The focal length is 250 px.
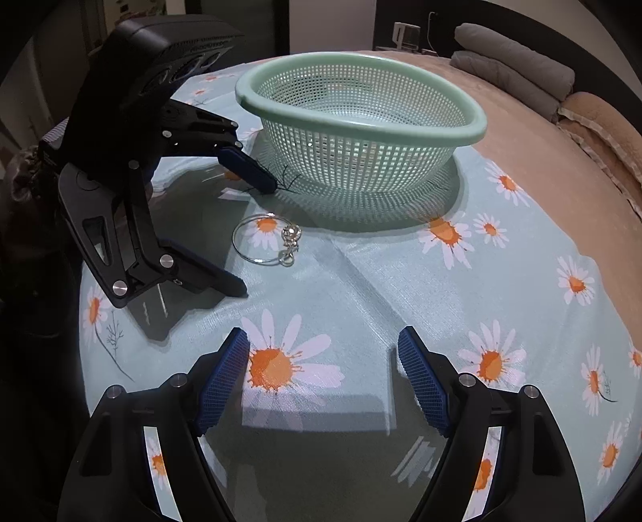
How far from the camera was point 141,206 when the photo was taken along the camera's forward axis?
9.5 cm

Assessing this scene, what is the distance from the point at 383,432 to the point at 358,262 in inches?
4.03

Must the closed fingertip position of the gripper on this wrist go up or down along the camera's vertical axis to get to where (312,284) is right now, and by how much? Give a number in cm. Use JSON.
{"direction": "up", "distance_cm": 2.6}

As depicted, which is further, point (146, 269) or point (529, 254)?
point (529, 254)

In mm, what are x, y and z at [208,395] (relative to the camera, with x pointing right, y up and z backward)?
(-38, -44, -70)

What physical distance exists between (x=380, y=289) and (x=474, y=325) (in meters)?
0.07

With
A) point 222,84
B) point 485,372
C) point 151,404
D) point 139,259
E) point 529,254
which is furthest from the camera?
point 222,84

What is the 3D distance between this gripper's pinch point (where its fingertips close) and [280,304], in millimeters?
31

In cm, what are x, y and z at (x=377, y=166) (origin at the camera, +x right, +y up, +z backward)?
(3.6, 6.4, -14.4)

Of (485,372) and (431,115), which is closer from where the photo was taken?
(485,372)

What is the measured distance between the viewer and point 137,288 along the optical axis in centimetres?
9.1

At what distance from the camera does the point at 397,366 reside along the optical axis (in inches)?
4.80

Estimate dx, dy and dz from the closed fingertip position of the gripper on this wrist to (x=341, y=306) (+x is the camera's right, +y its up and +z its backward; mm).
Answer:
(11, 14, -11)

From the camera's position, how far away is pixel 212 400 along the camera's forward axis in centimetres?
7.3

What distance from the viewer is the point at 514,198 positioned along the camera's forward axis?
193mm

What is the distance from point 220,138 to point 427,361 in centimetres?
18.8

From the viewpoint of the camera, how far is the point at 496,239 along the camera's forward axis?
16.8cm

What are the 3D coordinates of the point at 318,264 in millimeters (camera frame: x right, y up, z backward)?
(-1, 2, -154)

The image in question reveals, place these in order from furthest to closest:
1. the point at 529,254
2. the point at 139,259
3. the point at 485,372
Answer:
the point at 529,254
the point at 485,372
the point at 139,259

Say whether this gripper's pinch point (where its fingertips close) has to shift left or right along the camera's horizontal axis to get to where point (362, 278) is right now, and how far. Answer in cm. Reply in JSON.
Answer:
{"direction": "right", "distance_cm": 2.5}

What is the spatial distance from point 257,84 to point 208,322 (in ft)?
0.62

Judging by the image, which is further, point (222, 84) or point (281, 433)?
point (222, 84)

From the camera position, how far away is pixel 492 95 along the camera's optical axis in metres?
0.50

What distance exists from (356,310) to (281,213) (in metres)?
0.09

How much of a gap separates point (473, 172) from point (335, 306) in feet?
0.68

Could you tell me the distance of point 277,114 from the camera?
116 millimetres

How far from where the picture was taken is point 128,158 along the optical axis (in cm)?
9.4
